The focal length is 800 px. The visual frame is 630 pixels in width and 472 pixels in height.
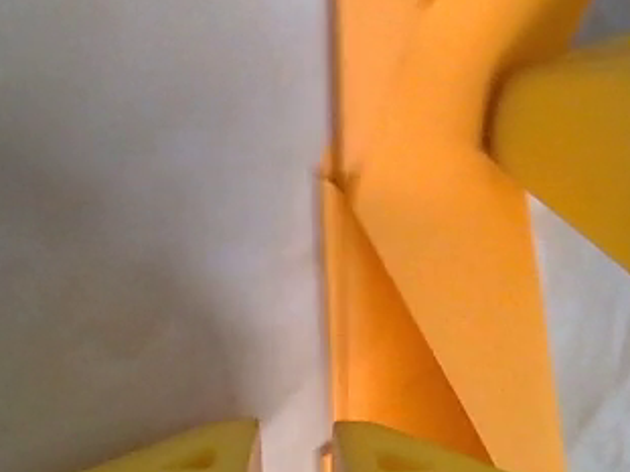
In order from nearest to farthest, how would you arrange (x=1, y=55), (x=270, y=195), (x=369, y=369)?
(x=1, y=55)
(x=270, y=195)
(x=369, y=369)

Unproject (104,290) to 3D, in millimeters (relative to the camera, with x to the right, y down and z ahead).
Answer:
(-21, 5, 80)

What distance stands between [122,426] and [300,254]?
30mm

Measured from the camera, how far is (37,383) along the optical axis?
0.252ft

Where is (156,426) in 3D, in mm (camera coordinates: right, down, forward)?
(-18, 21, 90)

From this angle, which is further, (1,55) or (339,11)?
(339,11)

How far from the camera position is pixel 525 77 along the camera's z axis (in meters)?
0.12

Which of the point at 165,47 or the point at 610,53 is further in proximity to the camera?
the point at 610,53

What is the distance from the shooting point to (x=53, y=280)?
75 millimetres

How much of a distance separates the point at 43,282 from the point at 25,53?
0.02 metres

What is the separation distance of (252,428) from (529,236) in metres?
0.07

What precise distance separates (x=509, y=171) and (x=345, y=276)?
0.04 meters

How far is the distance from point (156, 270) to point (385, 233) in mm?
38

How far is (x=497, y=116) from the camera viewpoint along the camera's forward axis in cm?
12.5

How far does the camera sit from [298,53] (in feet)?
0.31

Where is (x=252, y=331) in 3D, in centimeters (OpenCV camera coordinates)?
(-0.8, 1.1, 9.8)

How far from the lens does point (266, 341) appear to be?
0.330ft

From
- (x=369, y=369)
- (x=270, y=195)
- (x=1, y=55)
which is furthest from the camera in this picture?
(x=369, y=369)

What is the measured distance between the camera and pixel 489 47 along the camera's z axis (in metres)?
0.12

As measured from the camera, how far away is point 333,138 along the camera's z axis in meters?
0.10

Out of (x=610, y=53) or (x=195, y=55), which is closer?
(x=195, y=55)

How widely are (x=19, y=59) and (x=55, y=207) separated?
14mm

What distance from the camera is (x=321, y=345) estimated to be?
109mm
